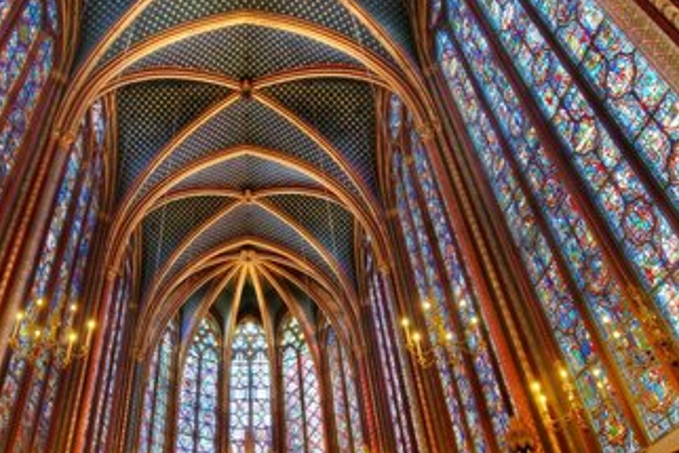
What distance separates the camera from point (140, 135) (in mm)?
18687

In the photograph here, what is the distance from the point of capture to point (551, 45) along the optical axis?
1057 centimetres

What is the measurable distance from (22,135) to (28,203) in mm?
1800

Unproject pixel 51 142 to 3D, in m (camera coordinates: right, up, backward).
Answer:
(-6.54, 1.92, -12.76)

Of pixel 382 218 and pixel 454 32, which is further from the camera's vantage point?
pixel 382 218

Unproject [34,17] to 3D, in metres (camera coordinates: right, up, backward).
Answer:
(-6.92, 4.73, -12.86)

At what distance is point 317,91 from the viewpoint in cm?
1922

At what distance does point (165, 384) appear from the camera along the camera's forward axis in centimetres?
2364

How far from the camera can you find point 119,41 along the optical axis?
15370 mm

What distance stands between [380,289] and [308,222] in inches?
179

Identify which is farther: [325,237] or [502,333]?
[325,237]

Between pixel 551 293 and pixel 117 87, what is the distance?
12.2 metres

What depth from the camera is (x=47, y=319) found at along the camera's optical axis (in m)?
13.1

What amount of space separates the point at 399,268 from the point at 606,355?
8655 mm

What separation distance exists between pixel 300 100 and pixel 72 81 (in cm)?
752

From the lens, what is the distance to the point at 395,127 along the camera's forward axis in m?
18.4

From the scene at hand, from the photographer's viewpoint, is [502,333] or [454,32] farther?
[454,32]

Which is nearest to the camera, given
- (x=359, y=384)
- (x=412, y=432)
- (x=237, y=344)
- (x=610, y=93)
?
(x=610, y=93)

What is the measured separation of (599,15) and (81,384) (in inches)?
533

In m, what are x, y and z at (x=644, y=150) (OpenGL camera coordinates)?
(3.97, 0.98, -8.74)

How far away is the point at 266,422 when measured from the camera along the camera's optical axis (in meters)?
24.5

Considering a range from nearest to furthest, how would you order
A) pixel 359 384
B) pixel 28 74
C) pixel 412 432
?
1. pixel 28 74
2. pixel 412 432
3. pixel 359 384

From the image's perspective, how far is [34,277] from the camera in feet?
40.4
